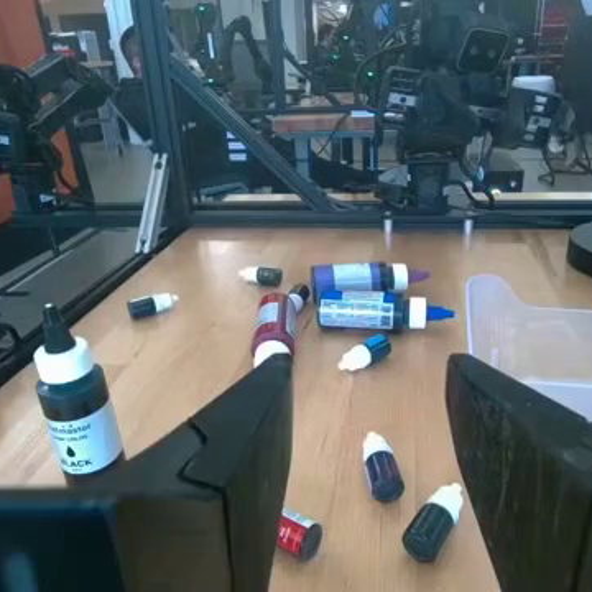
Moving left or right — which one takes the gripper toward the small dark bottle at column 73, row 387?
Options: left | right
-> left
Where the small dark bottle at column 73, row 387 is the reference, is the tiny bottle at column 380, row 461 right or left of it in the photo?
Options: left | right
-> right
